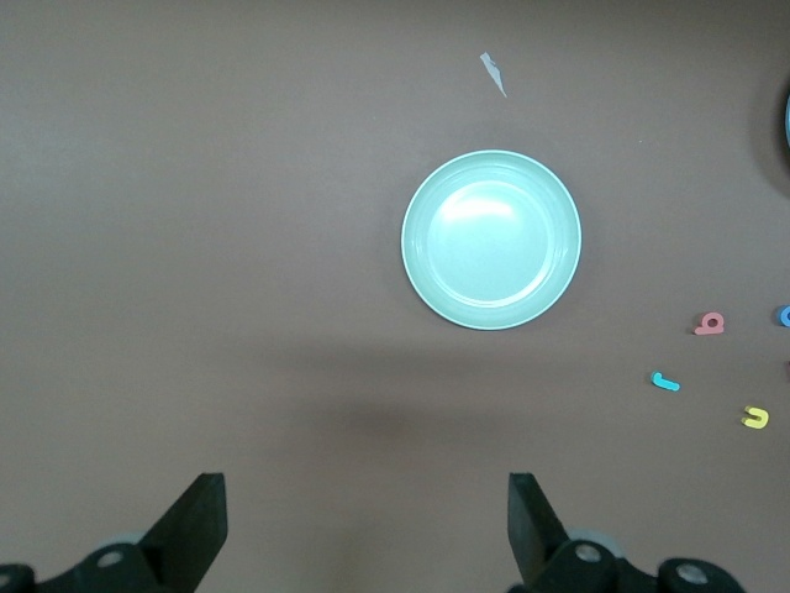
The green plate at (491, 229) lies to the gripper's right.
The green plate lies ahead of the gripper tips, along the gripper axis, by 390 mm.
To face the green plate head-on, the arm should shift in its camera frame up.
